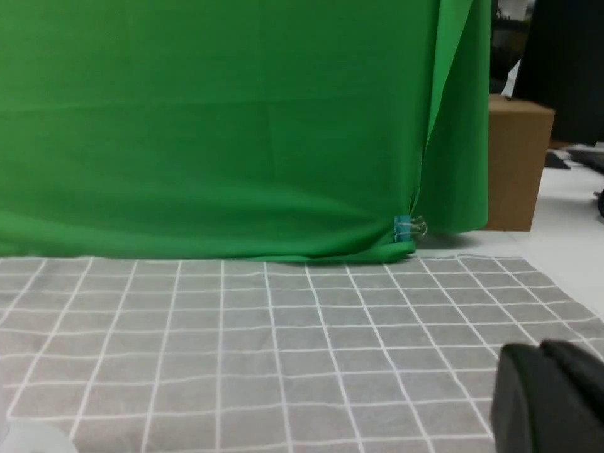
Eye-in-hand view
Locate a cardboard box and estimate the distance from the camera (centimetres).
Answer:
(518,163), 76.4 centimeters
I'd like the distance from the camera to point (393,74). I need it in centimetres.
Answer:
Approximately 61.7 centimeters.
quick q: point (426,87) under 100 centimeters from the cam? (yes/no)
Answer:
Yes.
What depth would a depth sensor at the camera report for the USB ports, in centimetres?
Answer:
No USB ports in view.
